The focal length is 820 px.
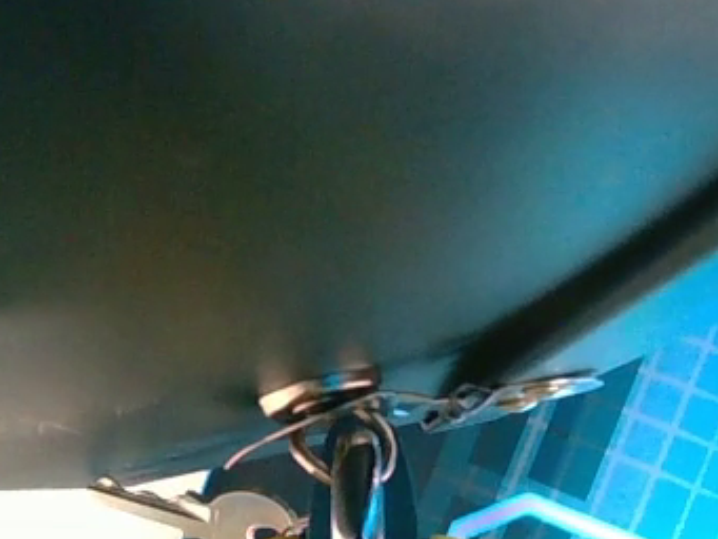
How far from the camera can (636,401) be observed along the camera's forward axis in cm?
68.3

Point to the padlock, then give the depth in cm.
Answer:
(361,514), 7.9 cm

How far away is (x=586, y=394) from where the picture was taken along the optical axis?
68.8cm

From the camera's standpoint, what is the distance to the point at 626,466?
0.681m

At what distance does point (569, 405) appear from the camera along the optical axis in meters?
0.689

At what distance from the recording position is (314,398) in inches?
3.46

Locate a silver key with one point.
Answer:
[209, 516]

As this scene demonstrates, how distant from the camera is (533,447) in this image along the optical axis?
2.264 feet

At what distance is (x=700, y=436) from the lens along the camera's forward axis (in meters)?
0.676

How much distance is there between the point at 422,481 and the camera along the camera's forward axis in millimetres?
698
